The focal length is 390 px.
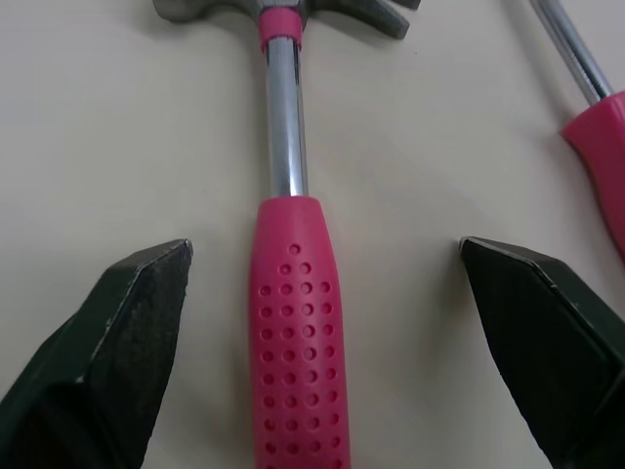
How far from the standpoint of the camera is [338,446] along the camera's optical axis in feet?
0.256

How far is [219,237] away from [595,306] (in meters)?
0.082

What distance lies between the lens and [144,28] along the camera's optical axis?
4.63 inches

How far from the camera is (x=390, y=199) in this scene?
0.104 m

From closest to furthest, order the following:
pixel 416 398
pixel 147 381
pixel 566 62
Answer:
1. pixel 147 381
2. pixel 416 398
3. pixel 566 62

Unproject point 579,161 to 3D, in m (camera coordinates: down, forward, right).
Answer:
(-0.020, 0.108, 0.076)

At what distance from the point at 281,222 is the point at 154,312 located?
3.2 centimetres

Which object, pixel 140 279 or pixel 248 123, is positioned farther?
pixel 248 123

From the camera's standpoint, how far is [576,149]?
0.356 ft

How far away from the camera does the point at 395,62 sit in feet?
0.377

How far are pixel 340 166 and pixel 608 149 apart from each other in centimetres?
7.1

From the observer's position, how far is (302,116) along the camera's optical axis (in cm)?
9.9

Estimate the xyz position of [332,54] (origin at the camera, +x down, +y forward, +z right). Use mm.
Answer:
(-53, 114, 6)

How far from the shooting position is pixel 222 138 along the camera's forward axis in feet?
0.357

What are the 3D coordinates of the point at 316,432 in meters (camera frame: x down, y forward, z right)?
(0.040, 0.077, 0.001)

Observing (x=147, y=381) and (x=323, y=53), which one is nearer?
(x=147, y=381)

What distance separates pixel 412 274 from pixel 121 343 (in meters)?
0.069

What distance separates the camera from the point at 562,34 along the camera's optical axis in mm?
112

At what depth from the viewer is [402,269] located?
0.327ft

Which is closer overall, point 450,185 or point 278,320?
point 278,320

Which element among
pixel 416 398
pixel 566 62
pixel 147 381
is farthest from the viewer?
pixel 566 62

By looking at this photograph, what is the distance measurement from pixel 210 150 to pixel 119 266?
0.048 meters

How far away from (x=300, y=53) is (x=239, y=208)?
0.164 feet
